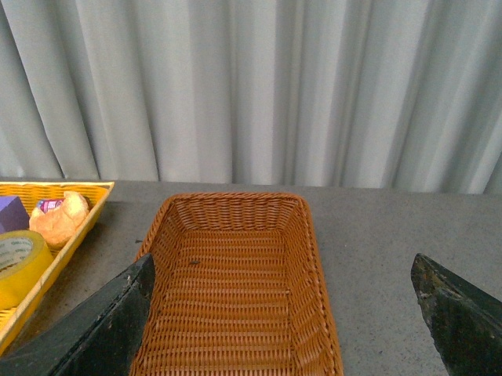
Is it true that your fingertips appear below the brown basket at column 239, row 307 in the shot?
no

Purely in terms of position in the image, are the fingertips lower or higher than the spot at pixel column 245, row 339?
higher

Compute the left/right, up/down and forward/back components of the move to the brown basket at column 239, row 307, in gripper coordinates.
left: 2.4 cm, down: 26.6 cm and forward: 20.1 cm

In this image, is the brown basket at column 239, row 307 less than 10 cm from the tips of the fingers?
no

